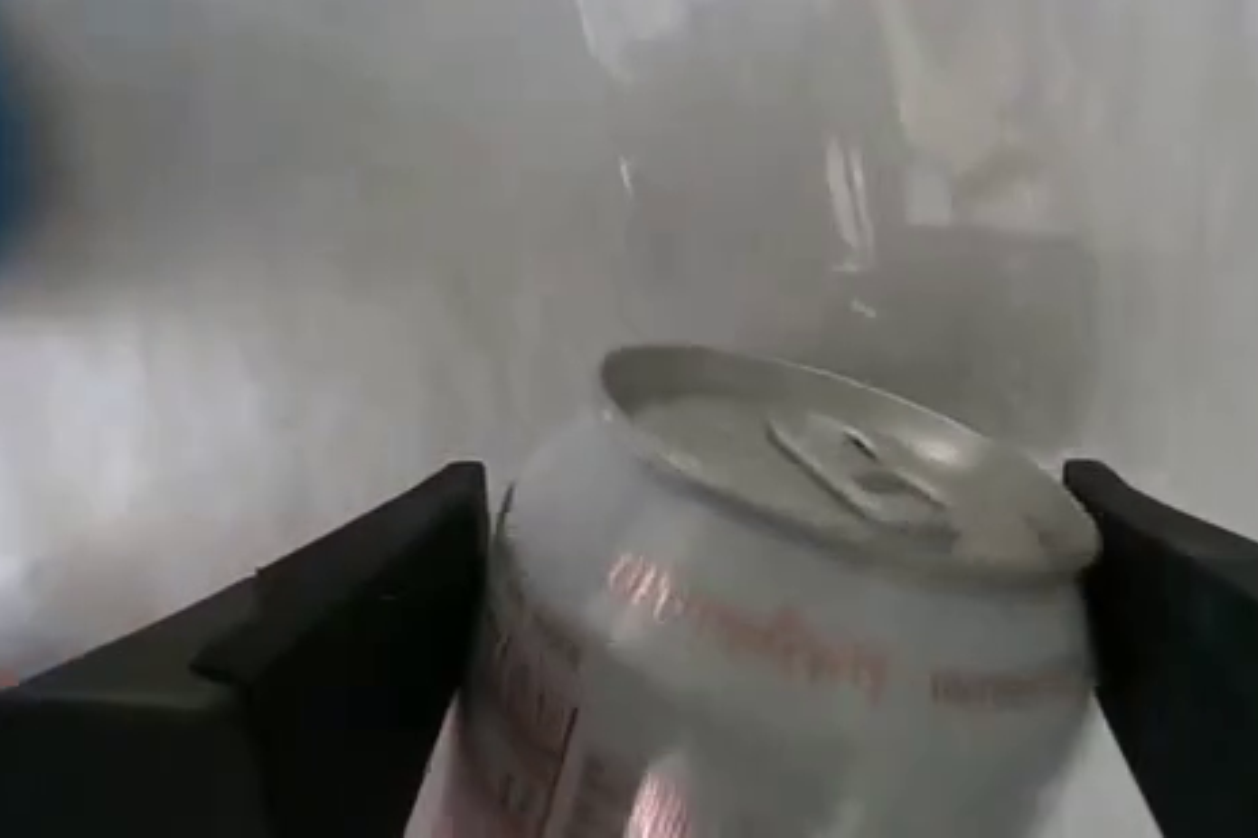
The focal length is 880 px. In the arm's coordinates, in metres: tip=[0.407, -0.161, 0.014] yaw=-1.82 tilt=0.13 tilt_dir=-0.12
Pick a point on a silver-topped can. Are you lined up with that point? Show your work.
Silver-topped can: at (784, 660)
Spot straight below the gripper: (778, 510)
Gap right in the picture ≈ -0.001 m
Gap up in the picture ≈ 0.002 m
Picture right, in the arm's axes = (cos(yaw), sin(yaw)) = (cos(-1.82), sin(-1.82)) = (-0.247, -0.969)
Picture up, in the arm's axes = (-sin(yaw), cos(yaw)) = (0.969, -0.247)
Move = gap right × picture right + gap up × picture up = -0.001 × (-0.247, -0.969) + 0.002 × (0.969, -0.247) = (0.002, 0.000) m
Target = tip + move = (0.407, -0.161) + (0.002, 0.000) = (0.409, -0.161) m
Distance to move = √(0.002² + 0.000²) = 0.002 m
Lined up (within 0.02 m)? 0.002 < 0.02, so yes
